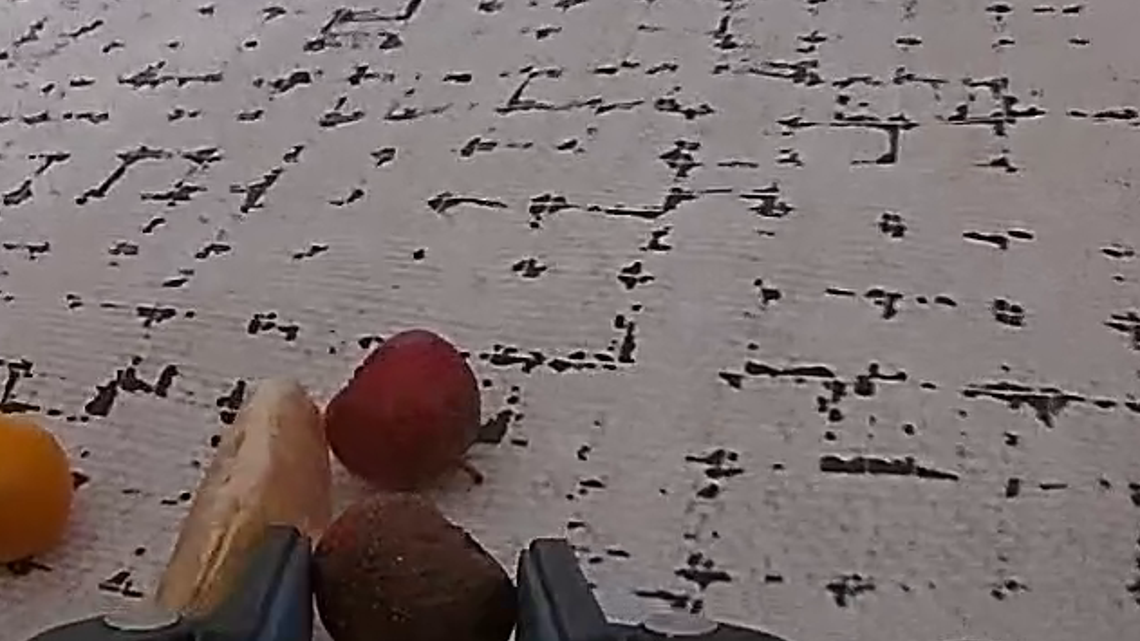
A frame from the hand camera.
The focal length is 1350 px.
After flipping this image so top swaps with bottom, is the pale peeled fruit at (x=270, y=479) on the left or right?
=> left
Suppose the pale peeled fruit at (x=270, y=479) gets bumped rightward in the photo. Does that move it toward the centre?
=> yes
